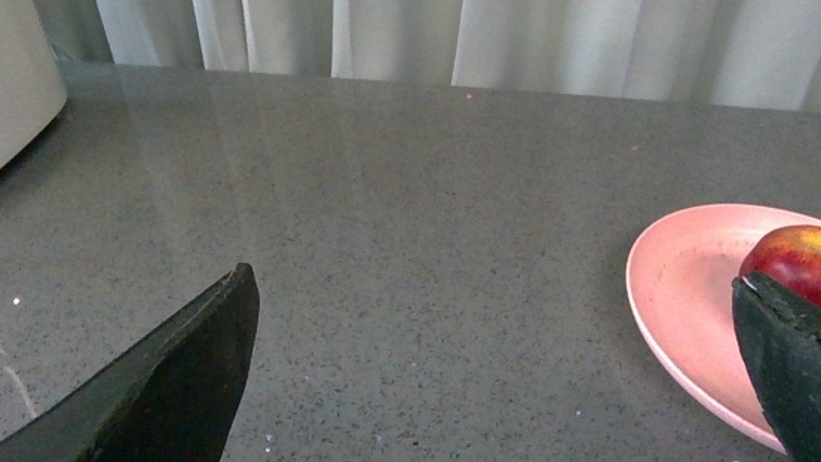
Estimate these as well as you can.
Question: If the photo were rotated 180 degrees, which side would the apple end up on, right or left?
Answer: Left.

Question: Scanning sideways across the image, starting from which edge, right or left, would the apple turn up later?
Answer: Left.

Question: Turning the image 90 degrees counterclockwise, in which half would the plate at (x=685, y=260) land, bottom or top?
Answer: Top.

